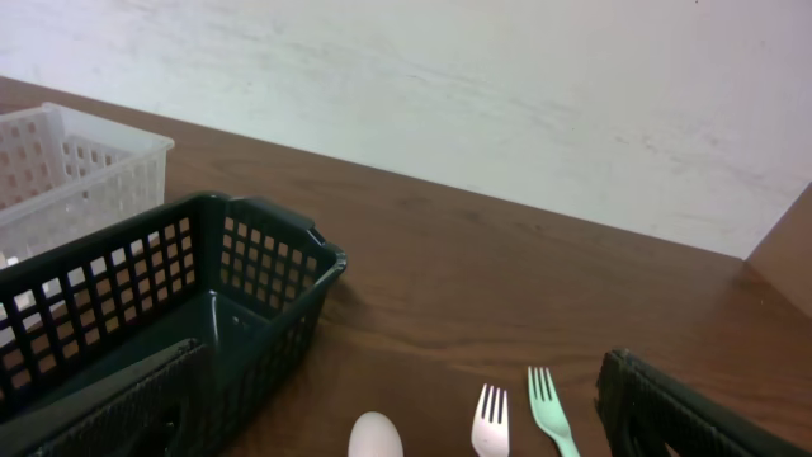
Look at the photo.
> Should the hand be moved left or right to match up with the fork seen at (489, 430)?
Hmm, right.
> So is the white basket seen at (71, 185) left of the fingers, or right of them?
It's left for the white basket.
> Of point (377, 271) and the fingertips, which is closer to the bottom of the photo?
The fingertips are closer to the bottom edge than point (377, 271).
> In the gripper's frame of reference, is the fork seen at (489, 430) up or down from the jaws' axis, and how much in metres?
Go 0.172 m down.
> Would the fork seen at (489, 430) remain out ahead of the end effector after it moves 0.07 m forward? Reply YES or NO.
YES.
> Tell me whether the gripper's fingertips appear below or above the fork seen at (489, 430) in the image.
The gripper's fingertips appear above the fork seen at (489, 430) in the image.
